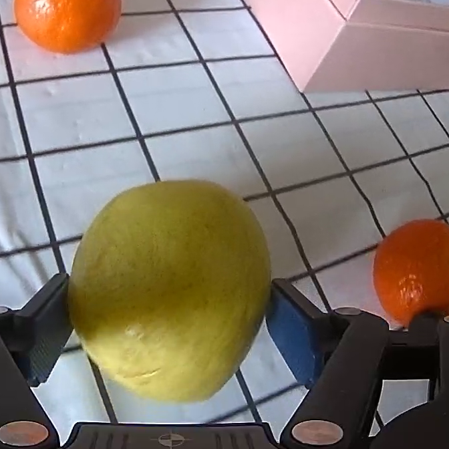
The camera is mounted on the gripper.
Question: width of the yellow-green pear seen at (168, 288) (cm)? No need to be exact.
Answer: Maybe 5cm.

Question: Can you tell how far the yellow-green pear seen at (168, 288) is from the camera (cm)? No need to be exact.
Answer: Somewhere near 11cm.

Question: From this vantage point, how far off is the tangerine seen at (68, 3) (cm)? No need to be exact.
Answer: Depth: 20cm.

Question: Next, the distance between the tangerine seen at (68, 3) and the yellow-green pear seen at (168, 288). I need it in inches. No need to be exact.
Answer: Roughly 5in.

